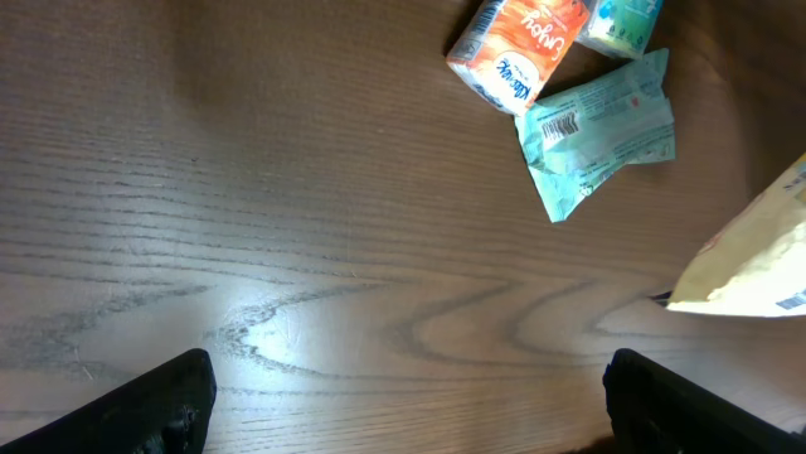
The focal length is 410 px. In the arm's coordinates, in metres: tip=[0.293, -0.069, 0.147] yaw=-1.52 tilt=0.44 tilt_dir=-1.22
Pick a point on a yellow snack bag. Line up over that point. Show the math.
Yellow snack bag: at (743, 279)
Where the gripper would land: (291, 204)
Gap right in the image ≈ 0.150 m
Gap up in the image ≈ -0.008 m
Image right, in the arm's axes = (cos(yaw), sin(yaw)) = (cos(-1.52), sin(-1.52)) = (0.051, -0.999)
Image up, in the arm's axes = (-sin(yaw), cos(yaw)) = (0.999, 0.051)
Move = gap right · image right + gap up · image up = 0.150 · (0.051, -0.999) + (-0.008) · (0.999, 0.051) = (0.000, -0.150) m
Target = tip + move = (0.293, -0.069) + (0.000, -0.150) = (0.293, -0.219) m
Length of the move = √(0.000² + (-0.150)²) = 0.150 m
Already lined up (within 0.02 m)? 0.150 ≥ 0.02, so no
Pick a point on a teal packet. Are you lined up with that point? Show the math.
Teal packet: at (597, 128)
Where the gripper would land: (291, 204)
Gap right in the image ≈ 0.189 m
Gap up in the image ≈ 0.039 m
Image right, in the arm's axes = (cos(yaw), sin(yaw)) = (cos(-1.52), sin(-1.52)) = (0.051, -0.999)
Image up, in the arm's axes = (-sin(yaw), cos(yaw)) = (0.999, 0.051)
Move = gap right · image right + gap up · image up = 0.189 · (0.051, -0.999) + 0.039 · (0.999, 0.051) = (0.049, -0.187) m
Target = tip + move = (0.293, -0.069) + (0.049, -0.187) = (0.342, -0.256) m
Length of the move = √(0.049² + (-0.187)²) = 0.193 m
Lined up (within 0.02 m)? 0.193 ≥ 0.02, so no
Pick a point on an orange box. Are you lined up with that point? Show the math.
Orange box: at (516, 39)
Where the gripper would land: (291, 204)
Gap right in the image ≈ 0.120 m
Gap up in the image ≈ 0.088 m
Image right, in the arm's axes = (cos(yaw), sin(yaw)) = (cos(-1.52), sin(-1.52)) = (0.051, -0.999)
Image up, in the arm's axes = (-sin(yaw), cos(yaw)) = (0.999, 0.051)
Move = gap right · image right + gap up · image up = 0.120 · (0.051, -0.999) + 0.088 · (0.999, 0.051) = (0.094, -0.115) m
Target = tip + move = (0.293, -0.069) + (0.094, -0.115) = (0.387, -0.184) m
Length of the move = √(0.094² + (-0.115)²) = 0.149 m
Lined up (within 0.02 m)? 0.149 ≥ 0.02, so no
